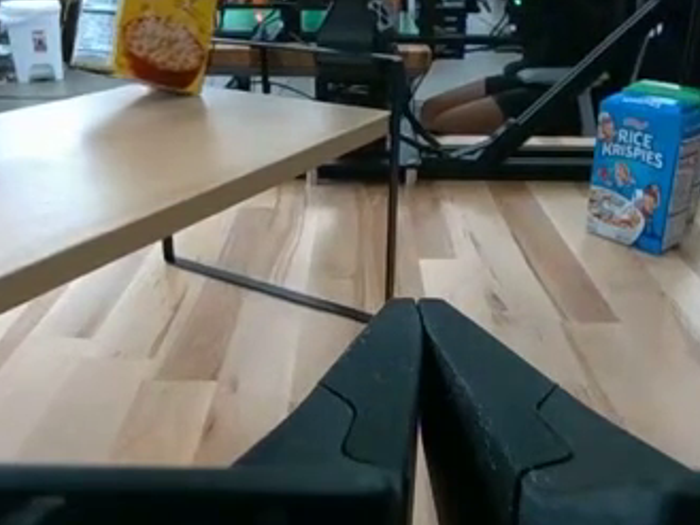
Prompt: How far do the fingertips need to slide left or right to match up with the yellow cereal box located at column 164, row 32? (Unit: cm) Format: JSON Positive means right.
Response: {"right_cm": -13.1}

Prompt: on the wrist cam picture how far up or down is the yellow cereal box from where the fingers aim
(Unit: cm) Format: JSON Positive means up.
Response: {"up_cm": 1.5}

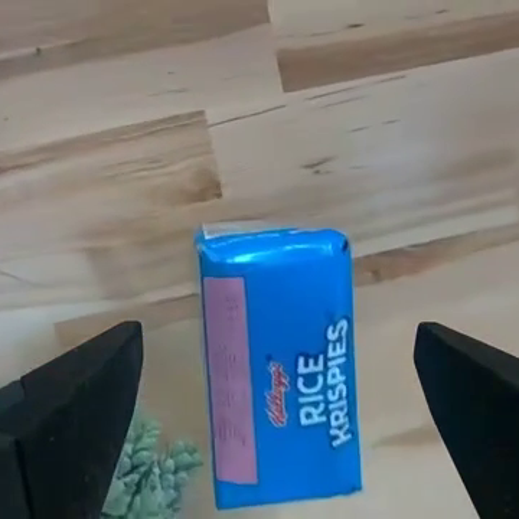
Prompt: on the wrist cam picture how far up or down is the blue cereal box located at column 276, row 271 from where the fingers aim
(Unit: cm) Format: JSON Positive means up.
Response: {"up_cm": 1.3}

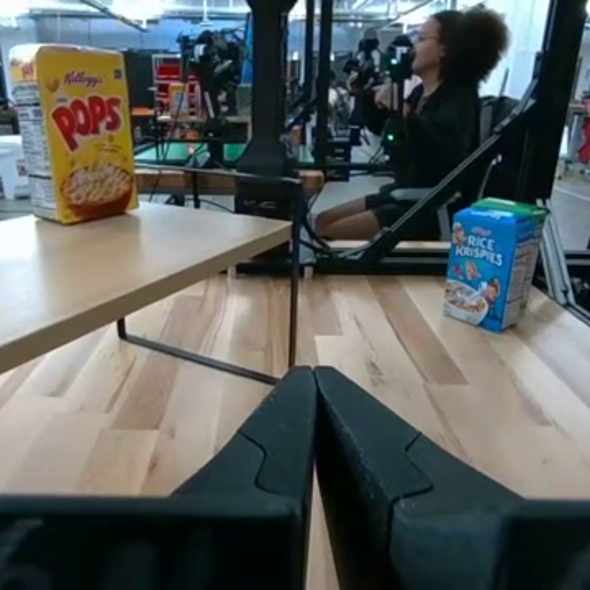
Prompt: on the wrist cam picture how far up or down is the yellow cereal box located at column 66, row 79 from where the fingers aim
(Unit: cm) Format: JSON Use signs: + is up.
Response: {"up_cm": 7.4}

